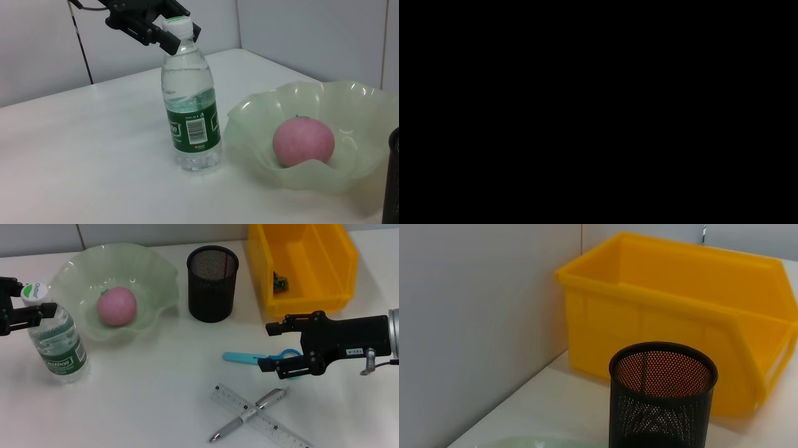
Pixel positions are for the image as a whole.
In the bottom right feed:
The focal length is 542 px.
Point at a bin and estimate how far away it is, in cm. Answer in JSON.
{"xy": [684, 307], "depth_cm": 48.2}
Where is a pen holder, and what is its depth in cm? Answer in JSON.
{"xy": [663, 414], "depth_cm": 39.7}
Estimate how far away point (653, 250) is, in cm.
61.6
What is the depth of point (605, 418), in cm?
54.2
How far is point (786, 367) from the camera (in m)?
0.61
